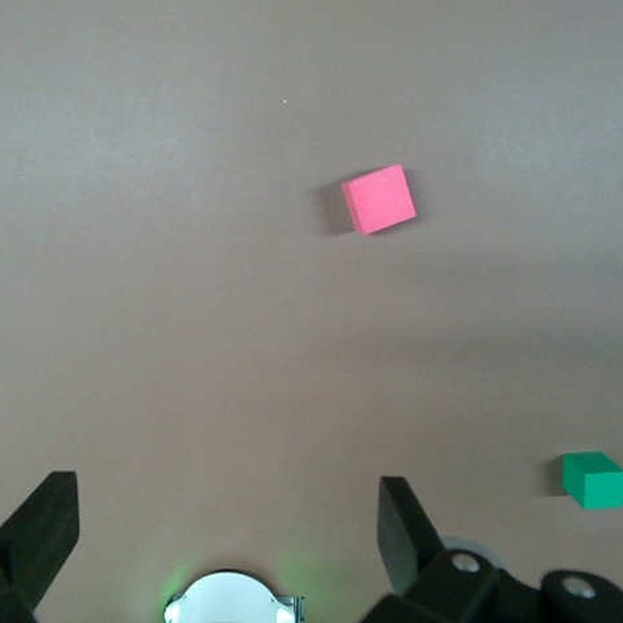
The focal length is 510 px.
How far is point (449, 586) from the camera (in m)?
0.098
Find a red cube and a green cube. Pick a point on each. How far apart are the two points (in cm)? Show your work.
Red cube: at (379, 198), depth ≈ 54.9 cm
Green cube: at (594, 481), depth ≈ 62.7 cm
Gap in the image plane ≈ 43.8 cm
Depth gap = 62.7 - 54.9 = 7.8 cm
Straight-line distance = √(gap in the image plane² + depth gap²) = √(43.8² + 7.8²) = 44.5 cm
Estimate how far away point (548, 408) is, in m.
0.657
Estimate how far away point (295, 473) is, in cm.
69.2
